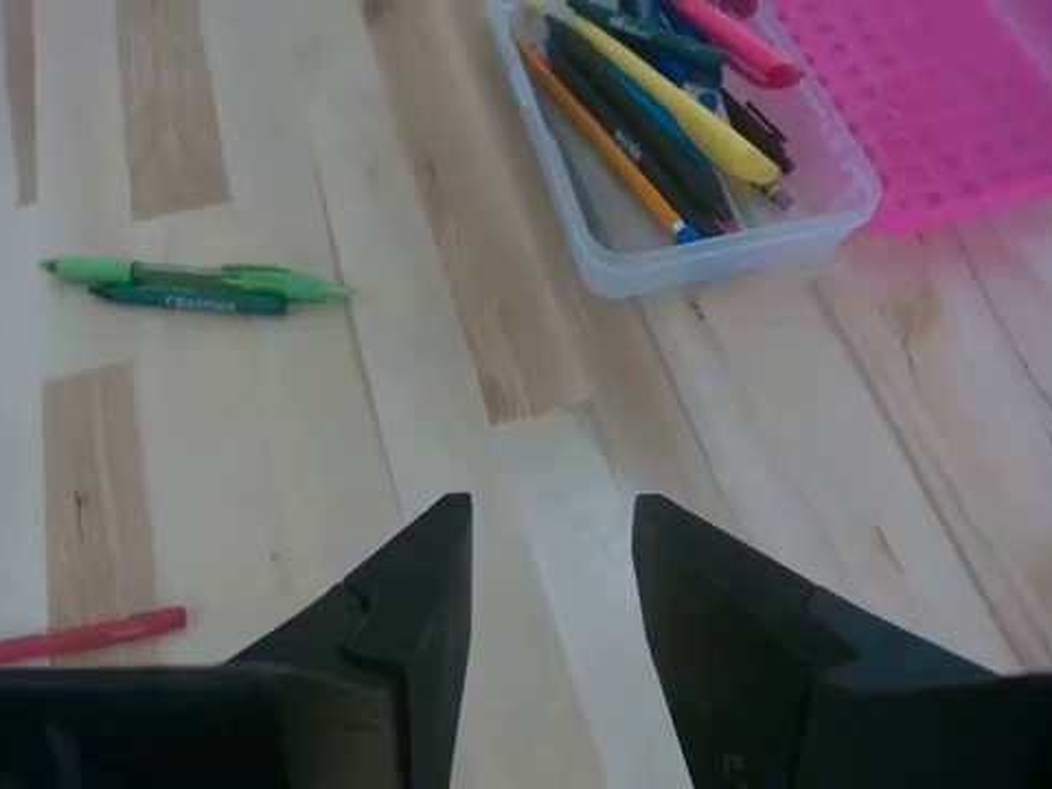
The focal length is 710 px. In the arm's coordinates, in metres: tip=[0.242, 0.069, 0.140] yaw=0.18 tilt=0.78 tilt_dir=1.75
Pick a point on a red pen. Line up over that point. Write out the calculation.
Red pen: pixel (93, 636)
Spot straight below the gripper: (513, 637)
Gap right in the image ~ -0.151 m
Gap up in the image ~ -0.002 m
Image right, in the arm's axes = (cos(yaw), sin(yaw)) = (cos(0.18), sin(0.18)) = (0.984, 0.179)
Image up, in the arm's axes = (-sin(yaw), cos(yaw)) = (-0.179, 0.984)
Move = gap right * image right + gap up * image up = -0.151 * (0.984, 0.179) + (-0.002) * (-0.179, 0.984) = (-0.148, -0.029) m
New position = tip + move = (0.242, 0.069) + (-0.148, -0.029) = (0.094, 0.040) m
Length of the move = sqrt((-0.148)**2 + (-0.029)**2) = 0.151 m
Lined up before the move (within 0.02 m)? 0.151 >= 0.02, so no
